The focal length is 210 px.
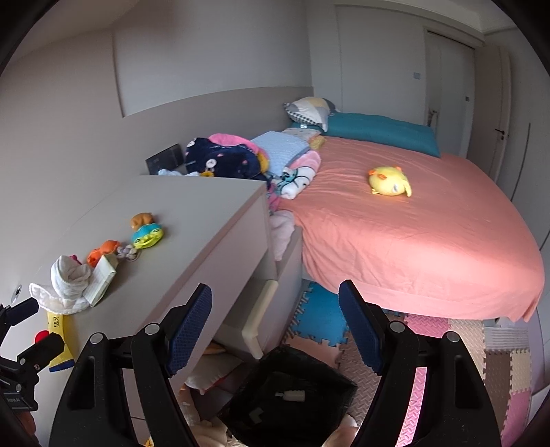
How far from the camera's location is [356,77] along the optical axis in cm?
203.1

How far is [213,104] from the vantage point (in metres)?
0.86

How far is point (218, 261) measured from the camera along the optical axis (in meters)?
0.33

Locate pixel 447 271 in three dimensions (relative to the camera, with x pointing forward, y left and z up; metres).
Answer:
(0.629, -0.695, -0.159)

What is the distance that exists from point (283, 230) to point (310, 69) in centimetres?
254.4

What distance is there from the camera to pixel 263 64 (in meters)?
1.17

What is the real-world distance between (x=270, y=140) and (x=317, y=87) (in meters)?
1.99

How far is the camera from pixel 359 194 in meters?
0.90

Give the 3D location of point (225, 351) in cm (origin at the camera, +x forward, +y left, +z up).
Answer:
(74.7, 20.3, -48.9)

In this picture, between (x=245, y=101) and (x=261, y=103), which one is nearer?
(x=245, y=101)

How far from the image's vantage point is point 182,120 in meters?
0.72

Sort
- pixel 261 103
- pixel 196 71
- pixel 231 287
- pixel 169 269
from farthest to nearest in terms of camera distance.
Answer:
pixel 261 103 → pixel 196 71 → pixel 231 287 → pixel 169 269

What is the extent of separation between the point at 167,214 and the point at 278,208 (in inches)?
20.74

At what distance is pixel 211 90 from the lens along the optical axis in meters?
0.82

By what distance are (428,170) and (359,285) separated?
0.97 meters

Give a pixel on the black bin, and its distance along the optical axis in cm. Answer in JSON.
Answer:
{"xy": [289, 399], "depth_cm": 61.5}

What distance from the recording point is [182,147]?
767 mm

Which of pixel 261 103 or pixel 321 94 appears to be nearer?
pixel 261 103
